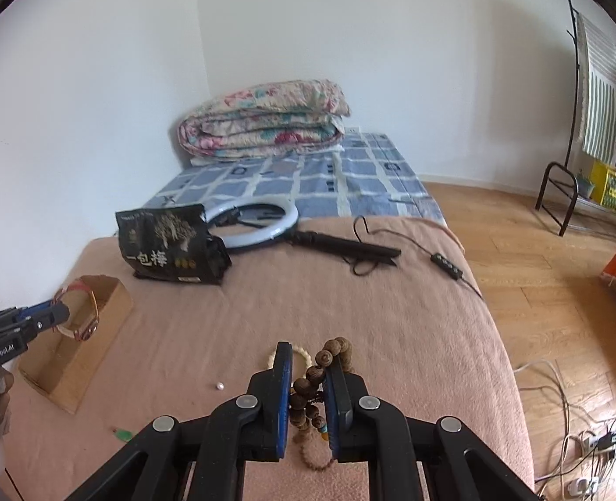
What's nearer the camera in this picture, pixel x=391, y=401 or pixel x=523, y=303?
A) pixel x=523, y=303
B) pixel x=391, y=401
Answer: B
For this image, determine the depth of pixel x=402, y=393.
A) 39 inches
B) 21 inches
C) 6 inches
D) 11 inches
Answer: D
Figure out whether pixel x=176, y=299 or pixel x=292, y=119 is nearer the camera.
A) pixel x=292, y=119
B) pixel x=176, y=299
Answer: B
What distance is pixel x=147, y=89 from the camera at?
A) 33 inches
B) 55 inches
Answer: A
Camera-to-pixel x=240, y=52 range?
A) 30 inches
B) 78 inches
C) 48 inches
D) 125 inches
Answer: C
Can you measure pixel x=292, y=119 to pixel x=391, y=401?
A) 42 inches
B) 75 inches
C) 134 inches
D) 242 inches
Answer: A
